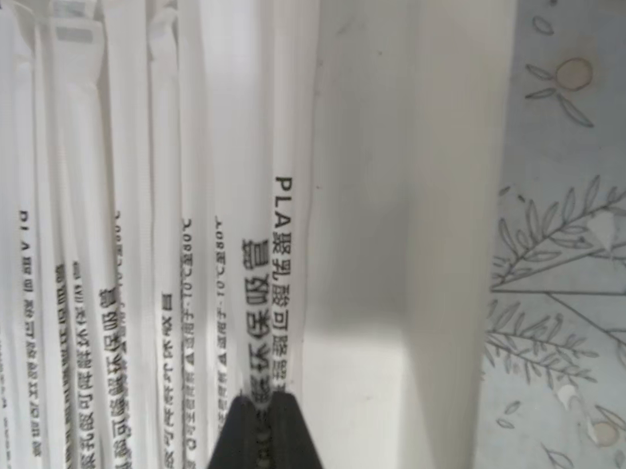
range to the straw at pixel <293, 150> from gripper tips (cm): 6.7
